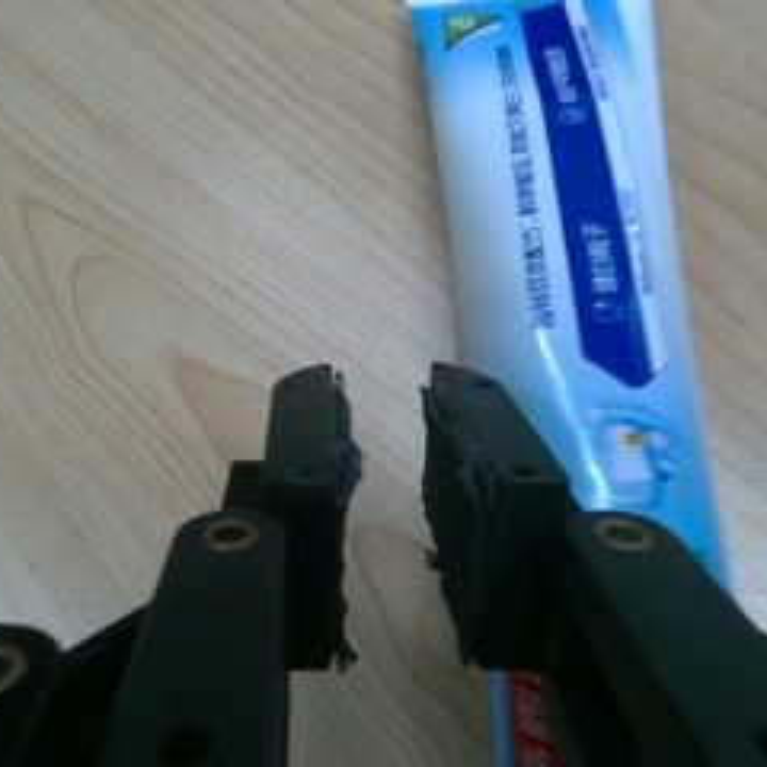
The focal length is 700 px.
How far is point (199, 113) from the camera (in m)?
0.19
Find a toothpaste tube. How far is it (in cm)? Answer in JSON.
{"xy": [541, 68], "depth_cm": 14.3}
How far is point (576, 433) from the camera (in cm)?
11.5
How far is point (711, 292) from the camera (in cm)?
14.6
